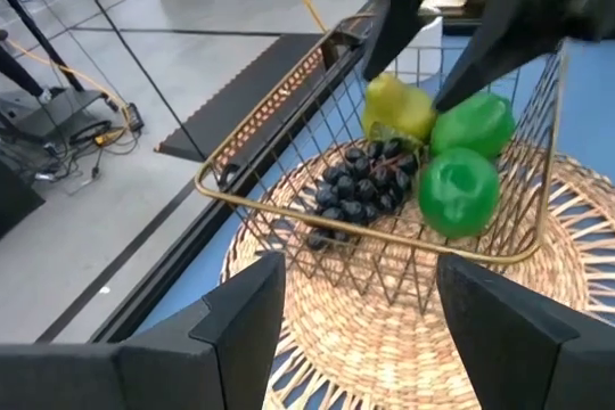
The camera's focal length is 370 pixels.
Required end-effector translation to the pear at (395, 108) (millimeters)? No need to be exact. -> Right 55 mm; up 23 mm; forward 289 mm.
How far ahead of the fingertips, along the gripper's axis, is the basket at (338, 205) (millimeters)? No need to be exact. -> 213 mm.
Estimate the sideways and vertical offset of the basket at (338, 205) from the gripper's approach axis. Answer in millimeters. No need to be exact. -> Left 3 mm; down 54 mm.
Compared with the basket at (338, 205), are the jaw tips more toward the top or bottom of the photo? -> Bottom.
